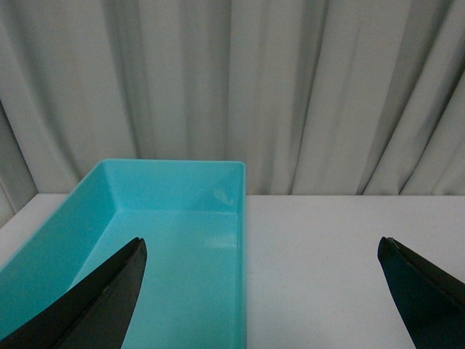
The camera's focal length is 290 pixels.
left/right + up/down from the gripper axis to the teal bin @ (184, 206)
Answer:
92 millimetres to the left and 230 millimetres down
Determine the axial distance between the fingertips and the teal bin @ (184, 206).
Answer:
approx. 342 millimetres
